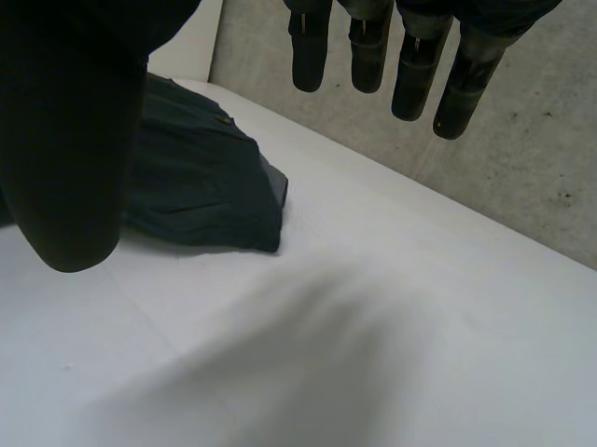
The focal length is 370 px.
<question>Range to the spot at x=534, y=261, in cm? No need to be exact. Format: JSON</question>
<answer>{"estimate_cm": 46}</answer>
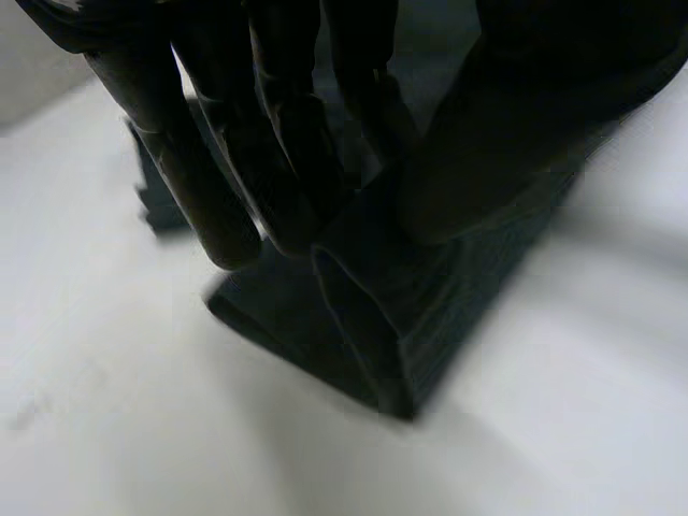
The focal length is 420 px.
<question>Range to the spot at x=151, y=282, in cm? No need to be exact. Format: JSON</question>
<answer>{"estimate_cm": 44}</answer>
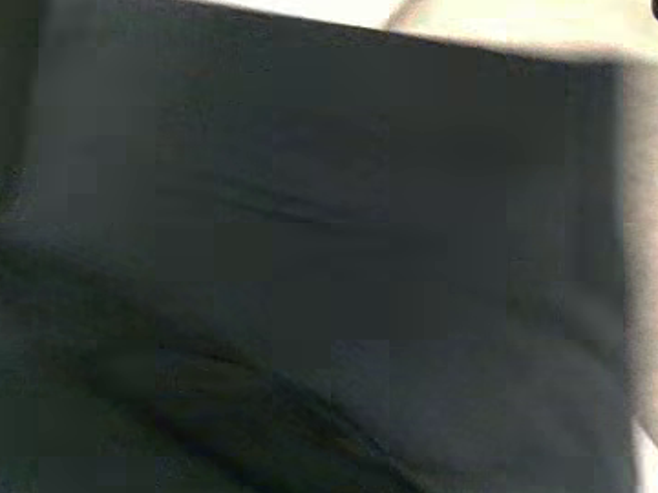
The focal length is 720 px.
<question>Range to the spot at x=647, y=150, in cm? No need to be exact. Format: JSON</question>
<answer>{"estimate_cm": 67}</answer>
